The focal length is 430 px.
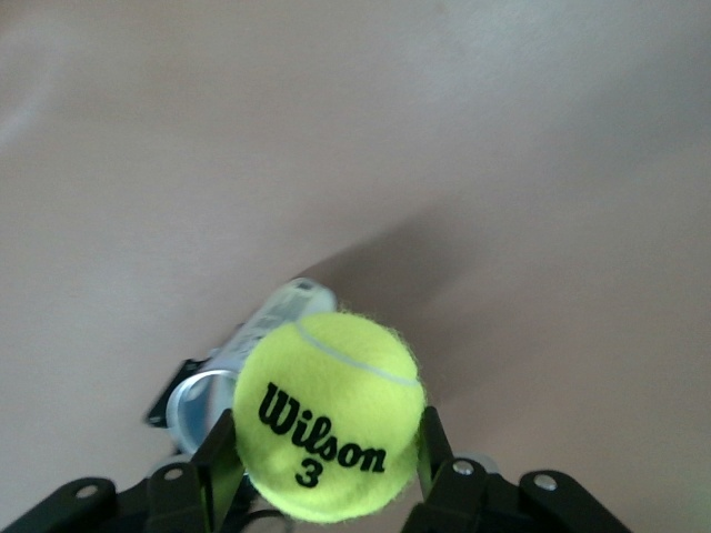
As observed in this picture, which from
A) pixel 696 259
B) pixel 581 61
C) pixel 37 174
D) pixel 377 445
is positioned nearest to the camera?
pixel 377 445

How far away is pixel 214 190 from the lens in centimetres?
43.7

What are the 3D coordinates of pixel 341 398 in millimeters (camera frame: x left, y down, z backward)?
(5, 37, -122)

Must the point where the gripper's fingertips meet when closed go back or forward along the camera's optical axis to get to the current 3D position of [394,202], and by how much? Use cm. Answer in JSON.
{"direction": "forward", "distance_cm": 25.8}

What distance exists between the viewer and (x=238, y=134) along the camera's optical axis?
0.419m

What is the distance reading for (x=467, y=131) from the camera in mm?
396

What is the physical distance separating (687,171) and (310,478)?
0.436 metres

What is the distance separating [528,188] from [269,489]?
1.195 ft

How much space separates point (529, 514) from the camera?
9.9 cm

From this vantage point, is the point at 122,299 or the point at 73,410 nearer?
the point at 122,299

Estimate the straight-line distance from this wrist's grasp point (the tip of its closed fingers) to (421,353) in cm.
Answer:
31.3

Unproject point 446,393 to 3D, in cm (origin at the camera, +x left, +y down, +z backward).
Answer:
(-9.8, 13.9, -47.6)

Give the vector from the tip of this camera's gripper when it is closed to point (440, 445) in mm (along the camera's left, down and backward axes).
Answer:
(-35, -8, 38)

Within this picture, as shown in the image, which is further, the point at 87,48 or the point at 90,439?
the point at 90,439

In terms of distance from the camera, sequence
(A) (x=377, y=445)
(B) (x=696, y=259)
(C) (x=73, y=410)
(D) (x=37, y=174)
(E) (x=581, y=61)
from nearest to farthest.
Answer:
(A) (x=377, y=445) → (E) (x=581, y=61) → (B) (x=696, y=259) → (D) (x=37, y=174) → (C) (x=73, y=410)

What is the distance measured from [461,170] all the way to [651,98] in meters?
0.172

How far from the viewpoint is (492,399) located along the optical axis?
1.549ft

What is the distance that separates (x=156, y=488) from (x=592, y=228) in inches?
16.52

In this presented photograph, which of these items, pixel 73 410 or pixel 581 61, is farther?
pixel 73 410

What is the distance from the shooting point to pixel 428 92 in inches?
15.37

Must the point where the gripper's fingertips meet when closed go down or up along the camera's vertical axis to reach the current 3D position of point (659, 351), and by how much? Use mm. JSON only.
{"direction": "down", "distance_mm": 26}

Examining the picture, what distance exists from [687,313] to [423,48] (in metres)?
0.363

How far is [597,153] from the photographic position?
0.390m

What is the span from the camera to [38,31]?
0.410m

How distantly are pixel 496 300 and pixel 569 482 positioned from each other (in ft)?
1.139

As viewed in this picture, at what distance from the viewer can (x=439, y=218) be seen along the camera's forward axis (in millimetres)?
422

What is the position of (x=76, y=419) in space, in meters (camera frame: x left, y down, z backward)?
(0.359, 0.193, -0.542)
